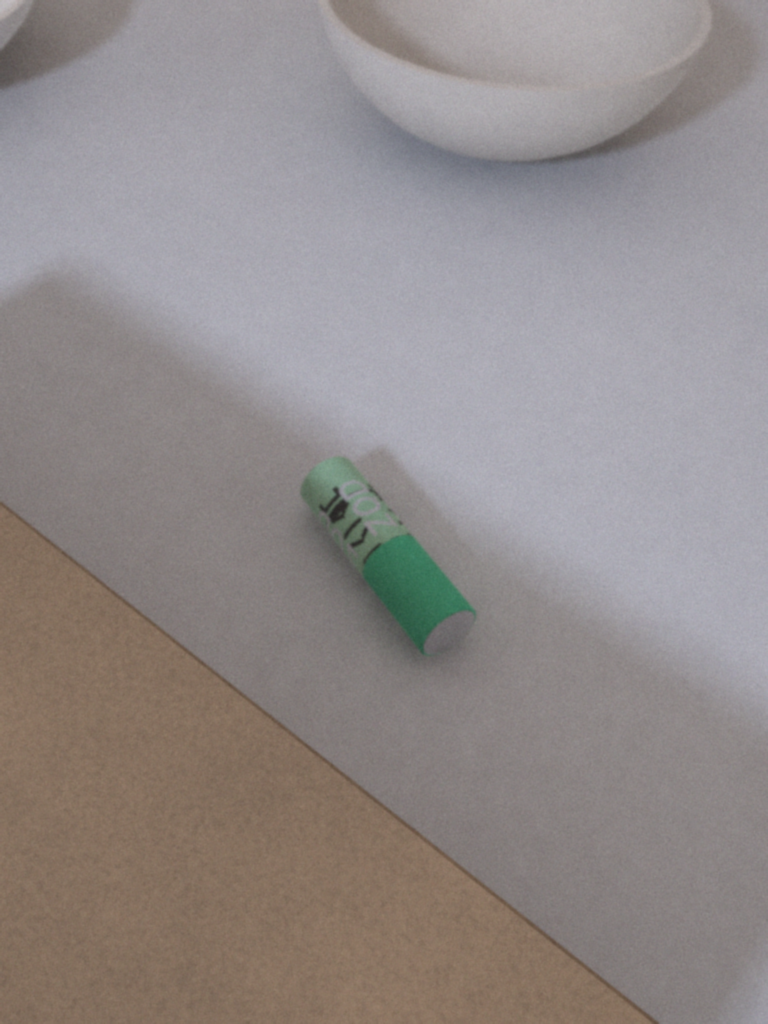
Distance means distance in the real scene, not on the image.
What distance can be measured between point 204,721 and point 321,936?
33mm

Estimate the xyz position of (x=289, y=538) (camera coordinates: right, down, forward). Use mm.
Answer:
(-22, 6, 240)

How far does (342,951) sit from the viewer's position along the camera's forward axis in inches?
4.78

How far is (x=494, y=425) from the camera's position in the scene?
266 millimetres

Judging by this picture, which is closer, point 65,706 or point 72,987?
point 72,987

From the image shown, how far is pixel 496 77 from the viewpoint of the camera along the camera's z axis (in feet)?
1.233

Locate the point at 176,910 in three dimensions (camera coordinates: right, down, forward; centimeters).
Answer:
(-2.5, 4.7, 12.4)

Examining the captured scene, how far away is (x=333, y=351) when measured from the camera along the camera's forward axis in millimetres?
282

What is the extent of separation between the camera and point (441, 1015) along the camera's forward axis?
11.7 cm

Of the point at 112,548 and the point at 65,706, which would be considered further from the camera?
the point at 112,548

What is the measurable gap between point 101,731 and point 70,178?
243mm

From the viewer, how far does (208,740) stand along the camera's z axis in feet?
0.453

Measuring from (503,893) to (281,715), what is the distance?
0.055m

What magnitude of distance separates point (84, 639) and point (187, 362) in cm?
14.2

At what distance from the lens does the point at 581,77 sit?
37.4 cm

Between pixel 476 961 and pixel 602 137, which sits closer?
pixel 476 961

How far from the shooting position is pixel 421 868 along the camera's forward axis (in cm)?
12.8
